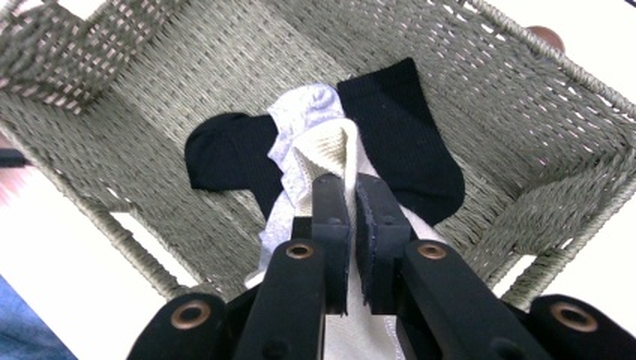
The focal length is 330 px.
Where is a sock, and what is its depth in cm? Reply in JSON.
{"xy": [383, 101], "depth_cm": 30.1}
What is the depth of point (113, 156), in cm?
31.8
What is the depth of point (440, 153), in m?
0.29
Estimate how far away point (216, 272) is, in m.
0.27
